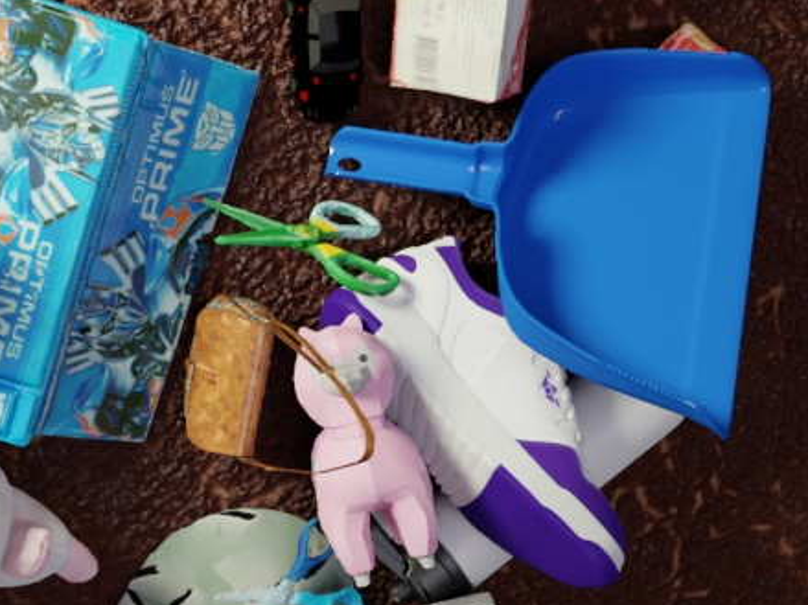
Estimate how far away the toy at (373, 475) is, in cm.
101.3
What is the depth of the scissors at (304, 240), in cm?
100.2
